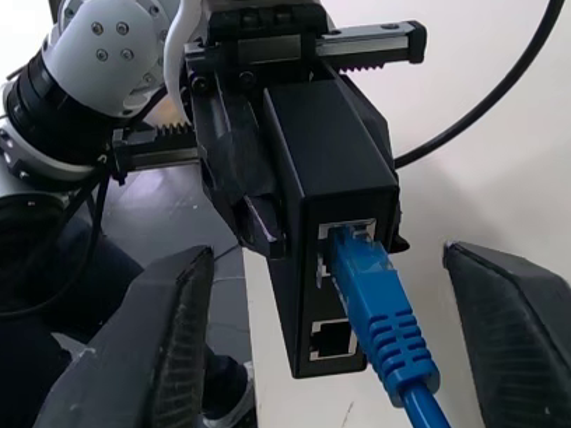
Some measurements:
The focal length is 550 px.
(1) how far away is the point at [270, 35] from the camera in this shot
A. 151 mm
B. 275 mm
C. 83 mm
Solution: A
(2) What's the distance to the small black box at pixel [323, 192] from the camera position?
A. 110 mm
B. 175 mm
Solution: A
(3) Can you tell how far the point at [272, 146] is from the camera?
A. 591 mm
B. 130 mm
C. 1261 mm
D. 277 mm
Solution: B
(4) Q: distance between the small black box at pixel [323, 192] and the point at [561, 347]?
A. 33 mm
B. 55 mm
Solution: B
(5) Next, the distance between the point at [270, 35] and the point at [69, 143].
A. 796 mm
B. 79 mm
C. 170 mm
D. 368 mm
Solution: C
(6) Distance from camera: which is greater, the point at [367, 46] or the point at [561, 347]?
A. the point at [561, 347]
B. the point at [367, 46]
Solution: B
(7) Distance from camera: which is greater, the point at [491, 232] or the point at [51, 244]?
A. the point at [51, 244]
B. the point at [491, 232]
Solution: A
